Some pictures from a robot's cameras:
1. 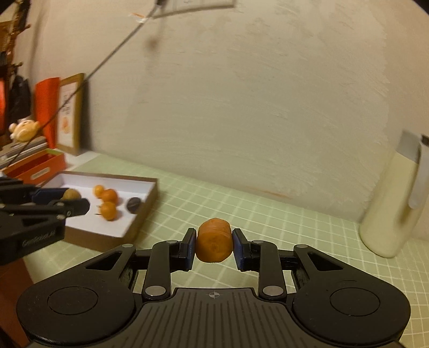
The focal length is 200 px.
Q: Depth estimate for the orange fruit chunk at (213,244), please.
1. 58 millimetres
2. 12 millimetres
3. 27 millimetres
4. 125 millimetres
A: 4. 125 millimetres
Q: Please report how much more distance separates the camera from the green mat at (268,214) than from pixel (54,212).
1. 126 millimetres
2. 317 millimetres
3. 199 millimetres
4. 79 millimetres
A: 2. 317 millimetres
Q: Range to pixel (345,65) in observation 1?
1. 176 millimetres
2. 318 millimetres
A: 2. 318 millimetres
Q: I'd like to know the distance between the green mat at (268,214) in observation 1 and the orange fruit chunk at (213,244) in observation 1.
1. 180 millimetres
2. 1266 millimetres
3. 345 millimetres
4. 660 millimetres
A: 3. 345 millimetres
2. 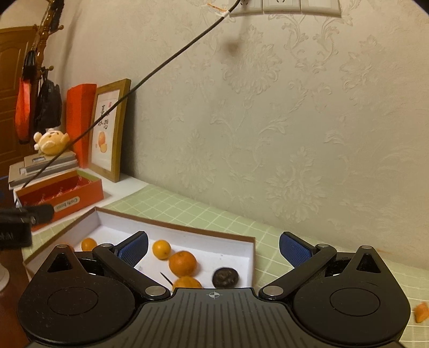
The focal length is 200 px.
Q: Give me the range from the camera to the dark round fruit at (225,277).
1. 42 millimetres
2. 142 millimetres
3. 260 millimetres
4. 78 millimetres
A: 3. 260 millimetres
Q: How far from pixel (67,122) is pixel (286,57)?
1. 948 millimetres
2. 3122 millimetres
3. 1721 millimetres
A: 1. 948 millimetres
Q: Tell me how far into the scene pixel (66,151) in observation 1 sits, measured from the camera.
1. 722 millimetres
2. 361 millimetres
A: 1. 722 millimetres
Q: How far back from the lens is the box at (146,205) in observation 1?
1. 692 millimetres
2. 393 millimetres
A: 2. 393 millimetres
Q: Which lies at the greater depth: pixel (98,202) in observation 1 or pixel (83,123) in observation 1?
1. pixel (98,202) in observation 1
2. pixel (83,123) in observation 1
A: 2. pixel (83,123) in observation 1
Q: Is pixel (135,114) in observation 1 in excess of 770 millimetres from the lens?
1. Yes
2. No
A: 2. No
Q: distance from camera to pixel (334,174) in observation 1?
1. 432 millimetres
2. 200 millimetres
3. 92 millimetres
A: 1. 432 millimetres
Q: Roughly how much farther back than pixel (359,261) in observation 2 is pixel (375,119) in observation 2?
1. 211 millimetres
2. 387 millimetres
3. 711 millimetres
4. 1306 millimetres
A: 1. 211 millimetres
